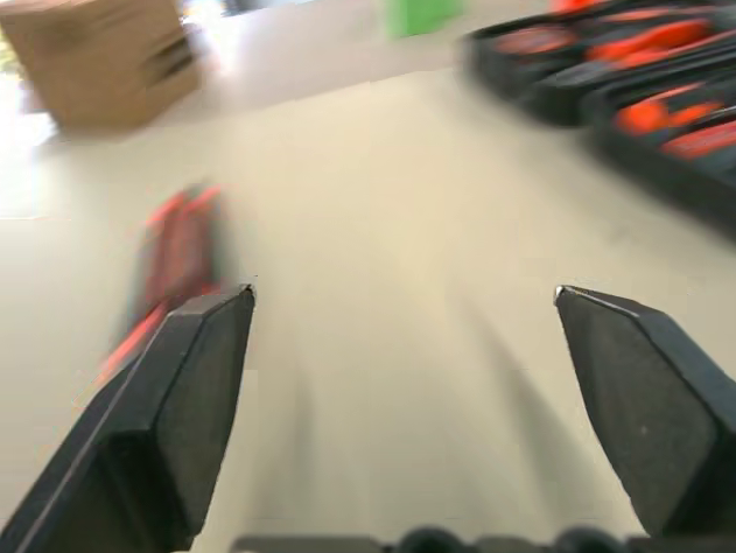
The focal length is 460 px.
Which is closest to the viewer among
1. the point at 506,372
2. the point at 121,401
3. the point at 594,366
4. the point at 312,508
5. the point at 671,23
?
the point at 121,401

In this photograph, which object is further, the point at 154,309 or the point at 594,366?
the point at 154,309

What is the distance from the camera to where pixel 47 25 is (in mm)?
292

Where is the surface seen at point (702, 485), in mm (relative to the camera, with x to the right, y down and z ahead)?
(45, 28, 61)

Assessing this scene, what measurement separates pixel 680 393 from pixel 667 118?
0.201 meters

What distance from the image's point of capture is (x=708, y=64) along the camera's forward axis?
9.56 inches

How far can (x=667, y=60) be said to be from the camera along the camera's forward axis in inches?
9.93

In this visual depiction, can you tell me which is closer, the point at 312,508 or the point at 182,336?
the point at 182,336

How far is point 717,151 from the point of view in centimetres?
18.8

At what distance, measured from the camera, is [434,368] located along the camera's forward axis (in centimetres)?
14.5

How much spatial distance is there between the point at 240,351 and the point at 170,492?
3.6cm

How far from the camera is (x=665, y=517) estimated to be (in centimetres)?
6.8

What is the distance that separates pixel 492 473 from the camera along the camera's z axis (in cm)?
11.8

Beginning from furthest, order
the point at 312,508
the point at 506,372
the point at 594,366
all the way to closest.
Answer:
the point at 506,372
the point at 312,508
the point at 594,366

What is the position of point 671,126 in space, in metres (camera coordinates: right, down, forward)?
(0.140, -0.069, 0.210)

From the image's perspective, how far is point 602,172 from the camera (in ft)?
0.702

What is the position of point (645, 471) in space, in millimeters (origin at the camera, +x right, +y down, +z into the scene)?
(44, 31, 72)

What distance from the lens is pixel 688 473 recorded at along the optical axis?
0.206ft

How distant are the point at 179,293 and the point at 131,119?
24.0 centimetres

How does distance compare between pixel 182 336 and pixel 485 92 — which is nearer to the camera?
pixel 182 336

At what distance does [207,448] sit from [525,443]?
3.36 inches

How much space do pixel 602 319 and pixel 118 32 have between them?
33.6 centimetres

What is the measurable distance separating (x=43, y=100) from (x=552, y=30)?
362mm
